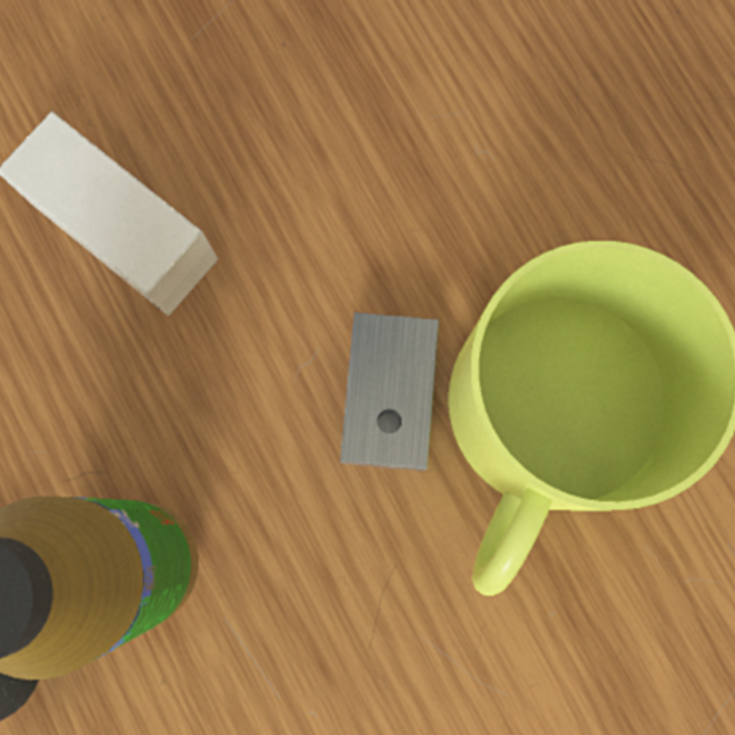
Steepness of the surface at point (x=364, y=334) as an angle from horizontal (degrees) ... 0 degrees
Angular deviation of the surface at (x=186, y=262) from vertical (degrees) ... 1 degree
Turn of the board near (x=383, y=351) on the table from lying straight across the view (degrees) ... 85 degrees
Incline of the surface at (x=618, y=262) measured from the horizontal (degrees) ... 90 degrees
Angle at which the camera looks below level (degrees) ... 80 degrees
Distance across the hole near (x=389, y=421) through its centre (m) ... 0.01 m
